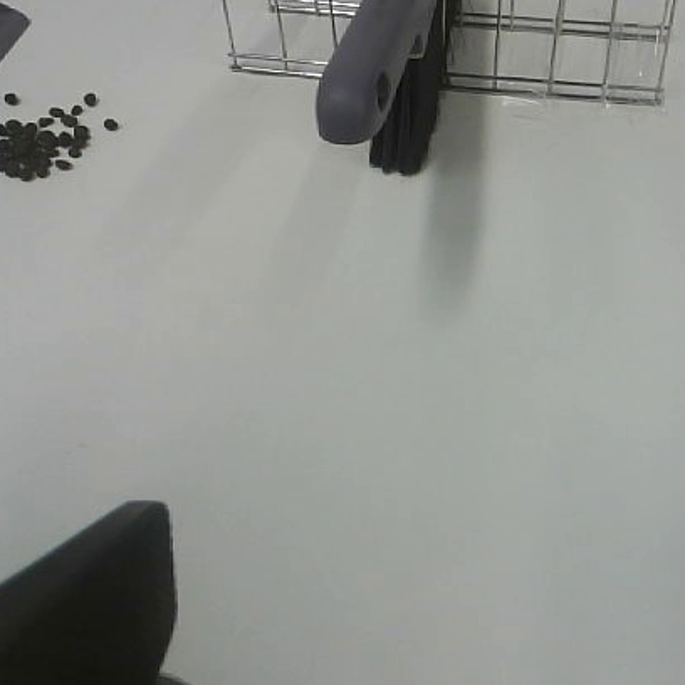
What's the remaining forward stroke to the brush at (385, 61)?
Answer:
Roughly 287 millimeters.
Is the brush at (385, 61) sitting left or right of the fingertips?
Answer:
Hmm, left.
